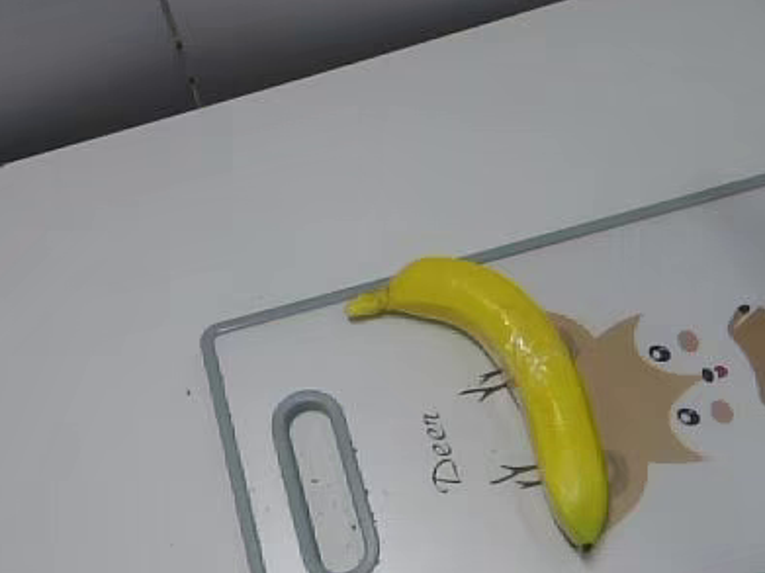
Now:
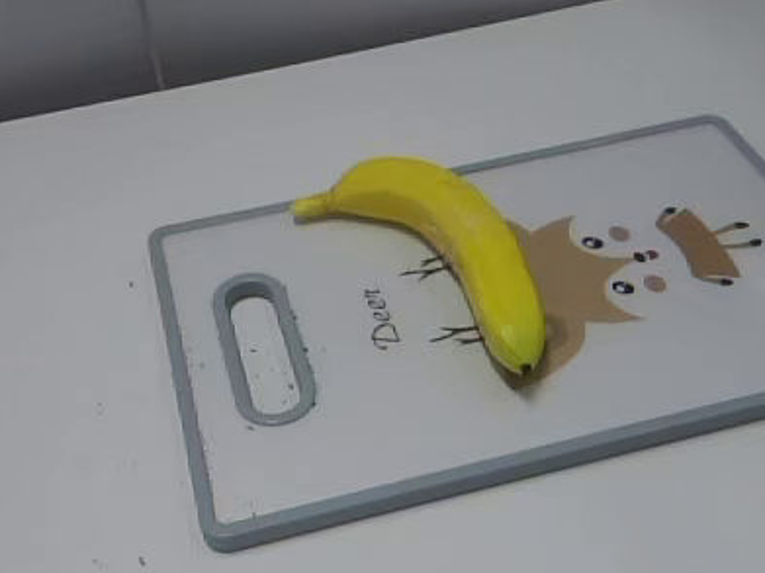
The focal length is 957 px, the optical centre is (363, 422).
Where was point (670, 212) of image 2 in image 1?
[743, 311]
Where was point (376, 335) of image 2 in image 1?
[437, 474]
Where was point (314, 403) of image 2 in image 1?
[378, 561]
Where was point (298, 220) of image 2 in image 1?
[352, 318]
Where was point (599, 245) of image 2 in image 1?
[666, 357]
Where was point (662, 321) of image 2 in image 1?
[726, 461]
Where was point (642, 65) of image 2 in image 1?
[728, 78]
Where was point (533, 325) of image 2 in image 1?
[596, 494]
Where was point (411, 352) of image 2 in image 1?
[472, 497]
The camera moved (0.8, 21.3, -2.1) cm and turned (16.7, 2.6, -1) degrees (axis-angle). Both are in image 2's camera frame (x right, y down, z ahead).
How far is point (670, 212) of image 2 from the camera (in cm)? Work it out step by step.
Match in image 1: (743, 311)
Lens distortion: small
Corrected for the turn = (743, 311) rotated by (-16.7, -2.6, 1) degrees = (696, 598)
Disparity in y = 598 - 212 = 386 px
Pixels from centre = 598 - 422 = 176 px
Depth = (focal length × move down - pixels from centre × move ahead) / disparity = (957 × 21.3 - 176 × (-2.1)) / 386 = (20384.1 - (-369.6)) / 386 = 20753.7 / 386 = 53.8 cm
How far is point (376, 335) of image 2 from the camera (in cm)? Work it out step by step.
Match in image 1: (437, 474)
Lens distortion: small
Corrected for the turn = (437, 474) rotated by (-16.7, -2.6, 1) degrees = (393, 767)
Disparity in y = 767 - 335 = 432 px
Pixels from centre = 767 - 422 = 345 px
Depth = (focal length × move down - pixels from centre × move ahead) / disparity = (957 × 21.3 - 345 × (-2.1)) / 432 = (20384.1 - (-724.5)) / 432 = 21108.6 / 432 = 48.9 cm
